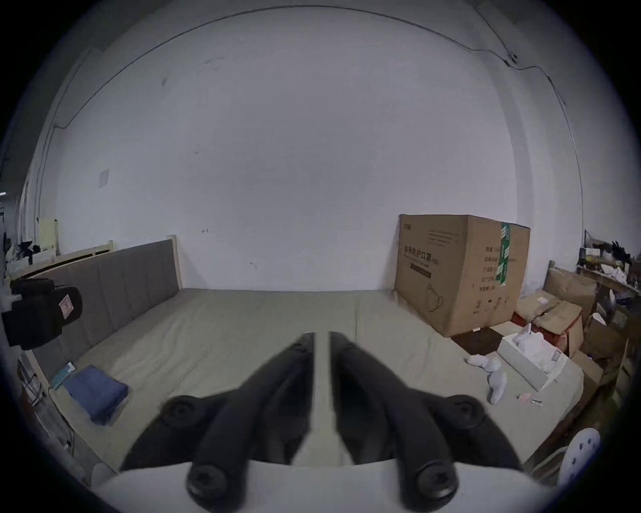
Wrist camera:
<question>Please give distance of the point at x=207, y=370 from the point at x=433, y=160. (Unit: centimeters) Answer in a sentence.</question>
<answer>The direct distance between the point at x=207, y=370 and the point at x=433, y=160 works out to 160 cm.</answer>
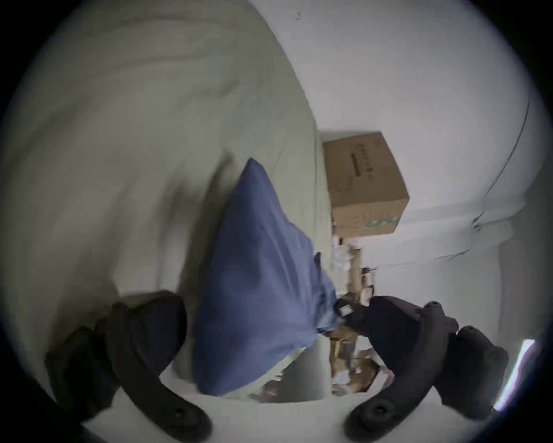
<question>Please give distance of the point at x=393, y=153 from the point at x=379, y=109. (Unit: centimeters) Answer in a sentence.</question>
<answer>The direct distance between the point at x=393, y=153 and the point at x=379, y=109 works out to 48 cm.</answer>
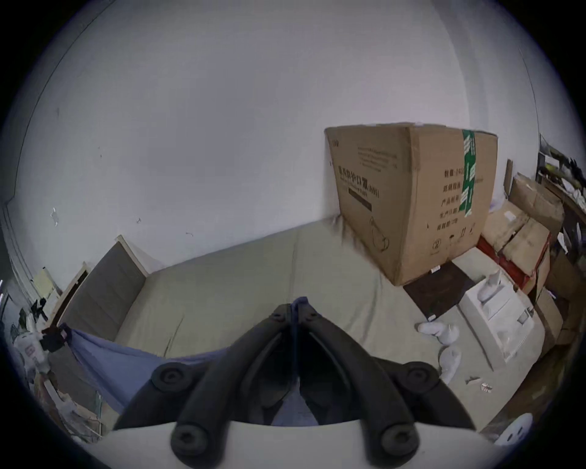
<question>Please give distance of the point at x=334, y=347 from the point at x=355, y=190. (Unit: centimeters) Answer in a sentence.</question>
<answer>The direct distance between the point at x=334, y=347 and the point at x=355, y=190 works out to 71 cm.</answer>
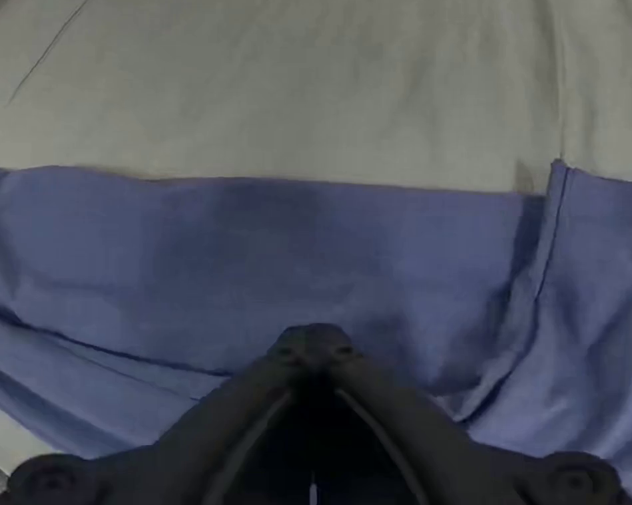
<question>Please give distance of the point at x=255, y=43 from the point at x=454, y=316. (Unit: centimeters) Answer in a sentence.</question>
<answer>The direct distance between the point at x=255, y=43 and the point at x=454, y=316 works out to 22 cm.</answer>
